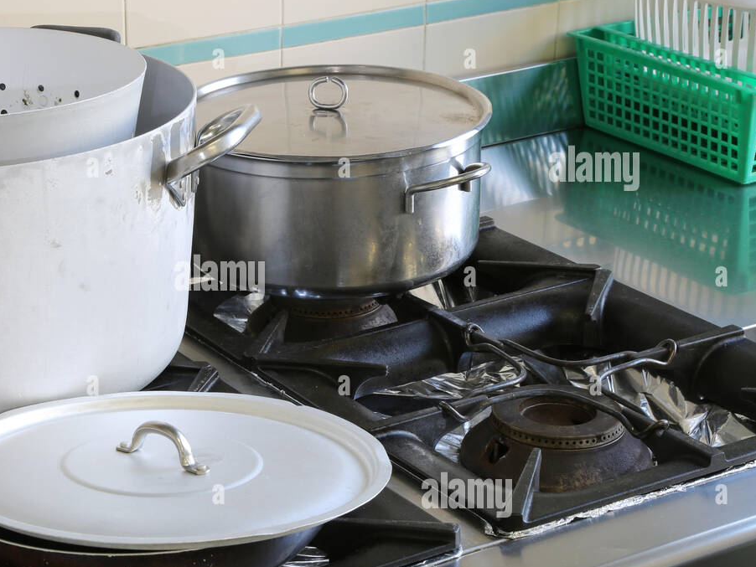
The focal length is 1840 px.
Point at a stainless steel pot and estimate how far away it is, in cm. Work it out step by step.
Position in the image: (346, 179)
Edge pixels: (198, 198), (485, 163)
Size in pixels = sqrt((485 - 198)**2 + (198 - 163)**2) = 289 px
Actual size ~ 26.6 cm
Depth = focal length * actual size / size in pixels = 1840 * 26.6 / 289 = 169.4 cm
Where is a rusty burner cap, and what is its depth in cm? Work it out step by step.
Position in the image: (558, 442)
Edge pixels: (463, 438), (650, 451)
Size in pixels = sqrt((650 - 463)**2 + (451 - 438)**2) = 187 px
Actual size ~ 15.3 cm
Depth = focal length * actual size / size in pixels = 1840 * 15.3 / 187 = 150.5 cm
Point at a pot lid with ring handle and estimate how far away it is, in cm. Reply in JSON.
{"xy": [158, 471], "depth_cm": 133.5}
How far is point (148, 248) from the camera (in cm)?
146.4
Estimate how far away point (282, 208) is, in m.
1.677
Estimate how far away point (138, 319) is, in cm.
147.9
